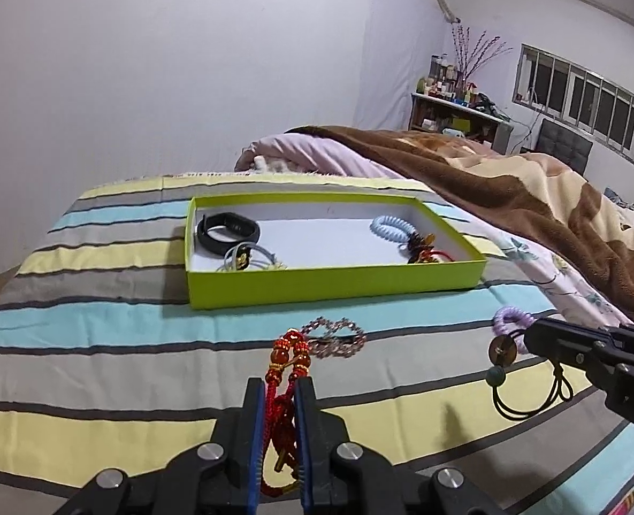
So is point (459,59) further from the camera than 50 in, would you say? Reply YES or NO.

YES

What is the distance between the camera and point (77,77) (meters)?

Depth: 0.803 m.

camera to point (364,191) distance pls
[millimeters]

Point (364,191) sits about 499 mm away.

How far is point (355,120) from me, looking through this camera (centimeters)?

I'd say 195.1 cm.

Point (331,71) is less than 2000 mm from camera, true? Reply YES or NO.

YES

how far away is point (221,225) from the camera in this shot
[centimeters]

The camera is 34.1 cm from point (221,225).

